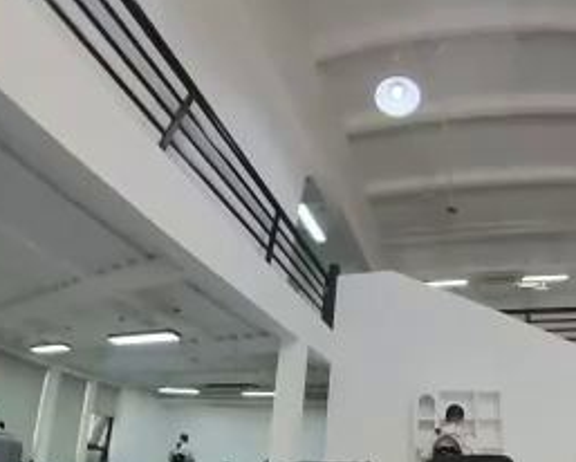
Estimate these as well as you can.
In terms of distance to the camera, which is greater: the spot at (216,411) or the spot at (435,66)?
the spot at (216,411)
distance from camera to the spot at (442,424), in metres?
2.95 m
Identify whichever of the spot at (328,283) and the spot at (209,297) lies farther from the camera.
the spot at (328,283)
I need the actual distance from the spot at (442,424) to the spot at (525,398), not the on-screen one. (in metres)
1.04 m
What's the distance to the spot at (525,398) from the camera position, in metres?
2.82 m
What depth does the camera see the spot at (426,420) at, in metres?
3.08 m
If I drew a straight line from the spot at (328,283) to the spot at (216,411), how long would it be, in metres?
3.88 m
